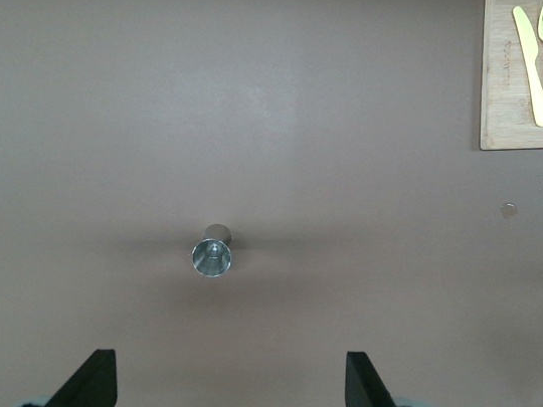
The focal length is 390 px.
the shiny hourglass metal jigger seen at (x=211, y=256) vs the point at (x=450, y=367) farther: the point at (x=450, y=367)
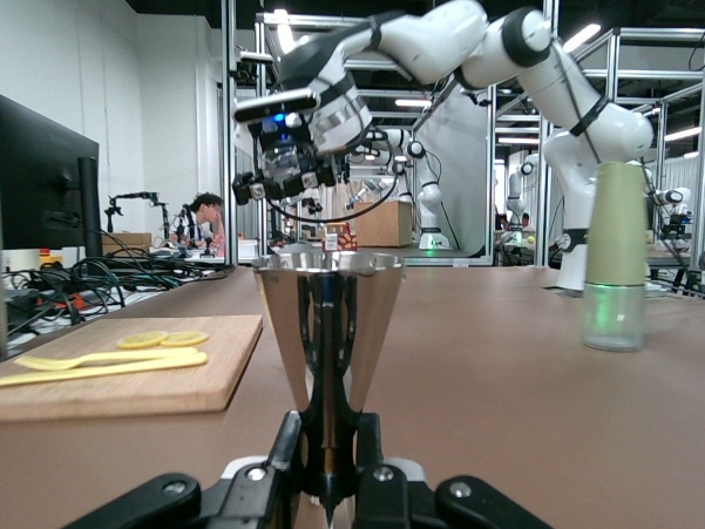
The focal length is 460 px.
the wooden board seen at (x=139, y=394) vs the brown table seen at (x=485, y=368) farther: the brown table
